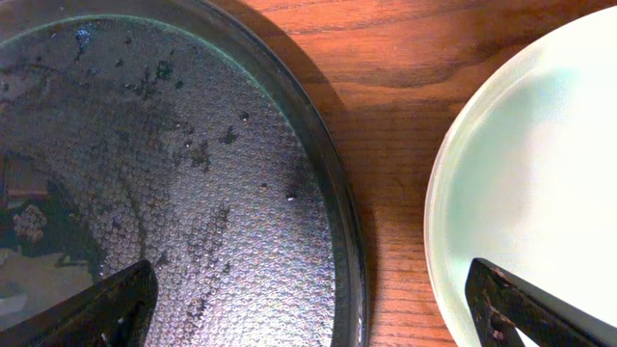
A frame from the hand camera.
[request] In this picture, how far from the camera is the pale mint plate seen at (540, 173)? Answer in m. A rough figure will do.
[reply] The camera is separated from the pale mint plate seen at (540, 173) by 0.15 metres.
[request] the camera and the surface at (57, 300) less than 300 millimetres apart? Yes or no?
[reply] yes
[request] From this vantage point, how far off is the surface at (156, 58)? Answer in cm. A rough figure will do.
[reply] The depth of the surface at (156, 58) is 19 centimetres.
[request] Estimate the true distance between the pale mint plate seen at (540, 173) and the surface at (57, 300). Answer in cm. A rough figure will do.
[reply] The distance from the pale mint plate seen at (540, 173) to the surface at (57, 300) is 27 centimetres.
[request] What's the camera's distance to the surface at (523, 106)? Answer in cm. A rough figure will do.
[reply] The range from the camera to the surface at (523, 106) is 15 centimetres.
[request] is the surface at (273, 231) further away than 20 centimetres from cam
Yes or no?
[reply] no
